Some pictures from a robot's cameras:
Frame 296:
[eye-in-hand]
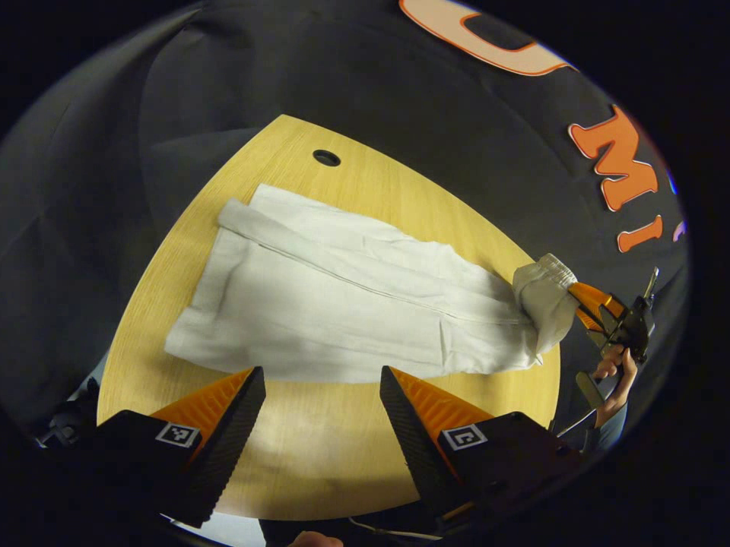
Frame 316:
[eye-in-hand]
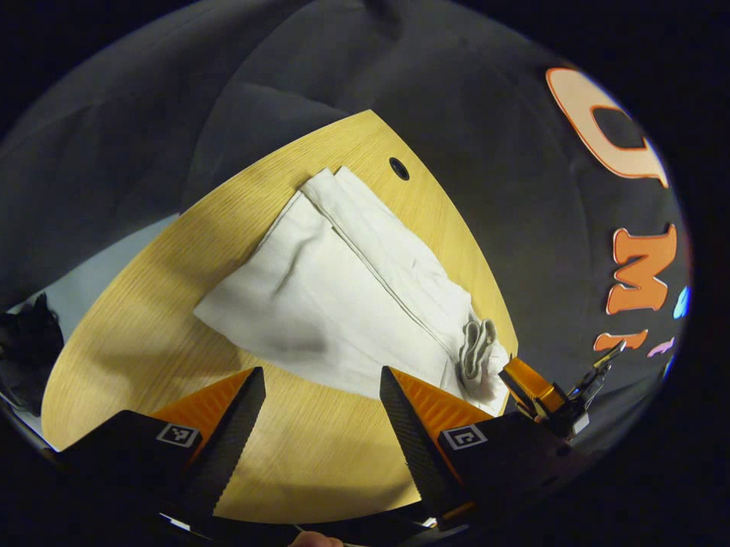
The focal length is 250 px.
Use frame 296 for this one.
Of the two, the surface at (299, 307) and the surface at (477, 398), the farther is the surface at (477, 398).
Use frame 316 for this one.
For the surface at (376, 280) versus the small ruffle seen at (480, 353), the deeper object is the small ruffle seen at (480, 353).
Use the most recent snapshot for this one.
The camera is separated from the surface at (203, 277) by 16.4 cm.
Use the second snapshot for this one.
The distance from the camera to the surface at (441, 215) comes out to 56.7 cm.
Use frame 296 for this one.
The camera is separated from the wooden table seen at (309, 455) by 18.4 cm.
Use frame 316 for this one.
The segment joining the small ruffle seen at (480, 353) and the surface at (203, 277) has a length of 47.1 cm.
